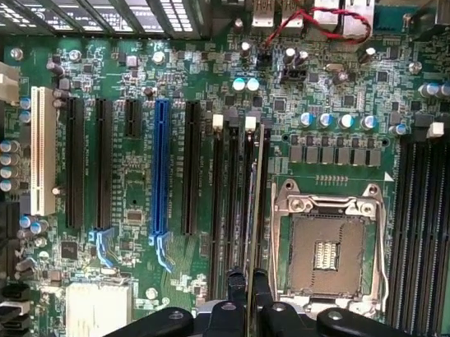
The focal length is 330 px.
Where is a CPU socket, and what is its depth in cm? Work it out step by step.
Pixel: (328, 251)
Edge pixels: (271, 244), (382, 250)
Size in pixels = √((382 - 271)² + (250 - 244)²) = 111 px
Physical size ≈ 7.6 cm
Distance from the camera = focal length × physical size / size in pixels = 330 × 7.6 / 111 = 22.6 cm
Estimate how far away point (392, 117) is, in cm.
21.3
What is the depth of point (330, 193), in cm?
22.0
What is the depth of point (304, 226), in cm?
22.1
